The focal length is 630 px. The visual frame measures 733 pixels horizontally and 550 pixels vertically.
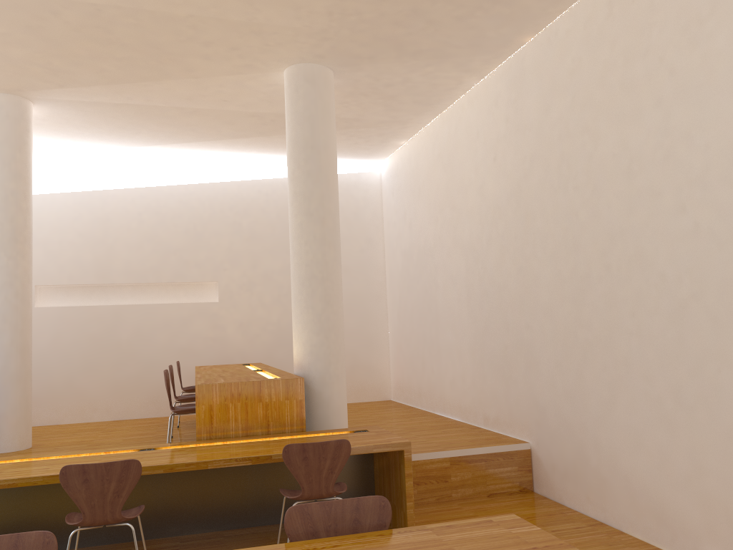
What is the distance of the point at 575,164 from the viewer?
4.33m

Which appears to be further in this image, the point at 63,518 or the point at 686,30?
the point at 63,518

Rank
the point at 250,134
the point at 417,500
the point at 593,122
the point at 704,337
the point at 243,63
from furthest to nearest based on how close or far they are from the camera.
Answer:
1. the point at 250,134
2. the point at 243,63
3. the point at 417,500
4. the point at 593,122
5. the point at 704,337

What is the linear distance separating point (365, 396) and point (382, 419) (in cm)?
175

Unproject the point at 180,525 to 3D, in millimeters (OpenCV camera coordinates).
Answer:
(-1234, 1662, 4218)

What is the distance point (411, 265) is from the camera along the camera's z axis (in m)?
7.62

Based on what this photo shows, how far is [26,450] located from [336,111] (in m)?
4.33

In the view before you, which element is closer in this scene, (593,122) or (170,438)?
(593,122)

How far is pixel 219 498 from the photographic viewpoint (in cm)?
430

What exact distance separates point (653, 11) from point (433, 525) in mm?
3046

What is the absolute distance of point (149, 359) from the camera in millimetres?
7762

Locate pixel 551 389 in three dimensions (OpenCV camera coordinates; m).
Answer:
(1.36, 0.85, 4.68)

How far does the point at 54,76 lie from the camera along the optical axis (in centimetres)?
551

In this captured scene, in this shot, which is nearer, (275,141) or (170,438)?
(170,438)

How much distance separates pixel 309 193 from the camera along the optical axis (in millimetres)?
5178

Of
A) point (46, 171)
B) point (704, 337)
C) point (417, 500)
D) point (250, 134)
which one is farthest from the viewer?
point (46, 171)

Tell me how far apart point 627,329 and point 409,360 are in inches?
163

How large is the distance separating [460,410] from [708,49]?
4.04 m

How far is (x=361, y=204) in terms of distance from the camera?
8657 millimetres

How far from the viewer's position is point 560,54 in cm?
447

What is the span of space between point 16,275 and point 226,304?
271 centimetres

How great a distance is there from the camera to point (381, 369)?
8.51m

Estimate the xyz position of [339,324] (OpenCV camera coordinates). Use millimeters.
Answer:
(-219, 406, 5182)
